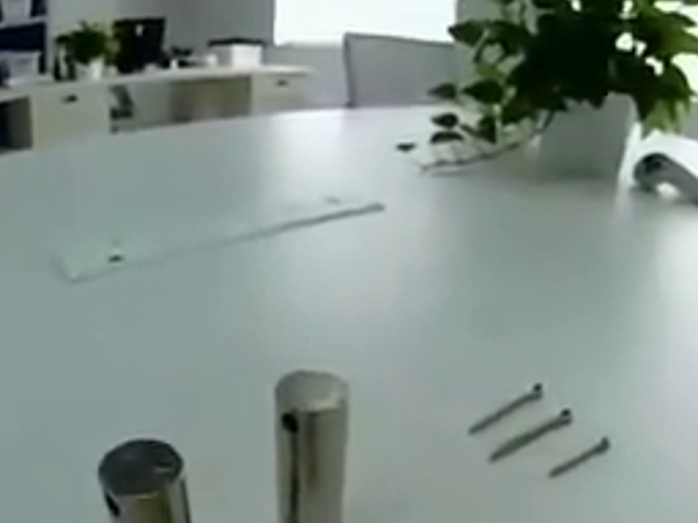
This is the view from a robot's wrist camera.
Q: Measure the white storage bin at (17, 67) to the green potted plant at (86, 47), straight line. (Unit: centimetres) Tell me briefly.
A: Looks like 195.1 centimeters.
